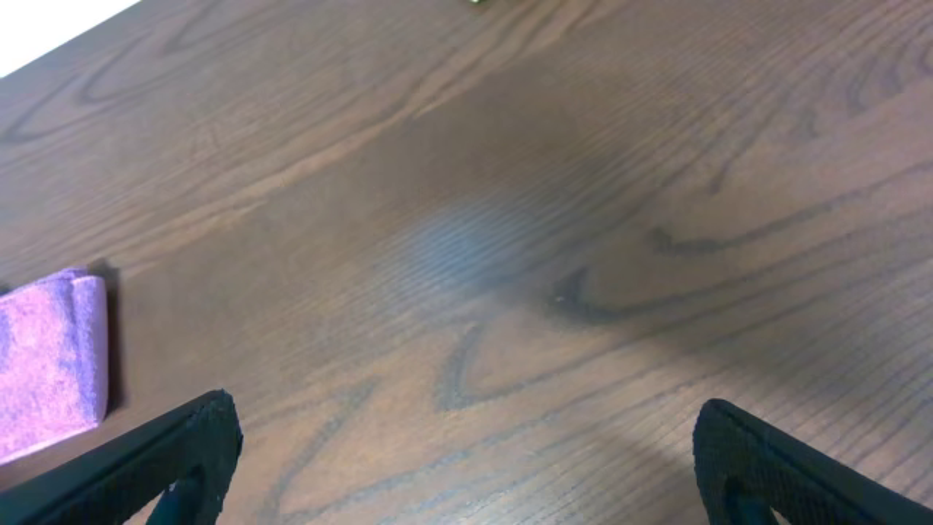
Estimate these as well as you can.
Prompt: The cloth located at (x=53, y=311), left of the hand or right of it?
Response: left

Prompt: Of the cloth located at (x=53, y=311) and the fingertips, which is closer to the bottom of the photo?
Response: the fingertips

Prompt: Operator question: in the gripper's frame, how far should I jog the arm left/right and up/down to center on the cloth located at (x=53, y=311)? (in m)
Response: left by 0.309 m / down by 0.110 m

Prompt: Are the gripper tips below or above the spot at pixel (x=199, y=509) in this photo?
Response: above

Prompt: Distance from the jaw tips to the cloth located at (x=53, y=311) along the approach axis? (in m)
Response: 0.230 m

